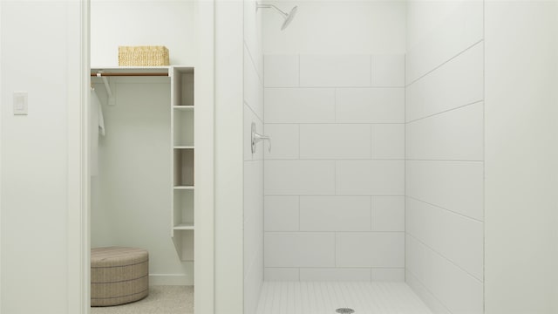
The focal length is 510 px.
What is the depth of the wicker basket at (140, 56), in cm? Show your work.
Endpoints: (118, 56), (169, 56)
Actual span ≈ 38.1 cm
Span in pixels = 169 − 118 = 51 px
Distance = focal length × actual span / span in pixels = 510 × 38.1 / 51 = 381.0 cm
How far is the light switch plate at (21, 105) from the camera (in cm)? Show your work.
Endpoints: (20, 92), (20, 115)
Actual span ≈ 9.0 cm
Span in pixels = 115 − 92 = 23 px
Distance = focal length × actual span / span in pixels = 510 × 9.0 / 23 = 199.6 cm
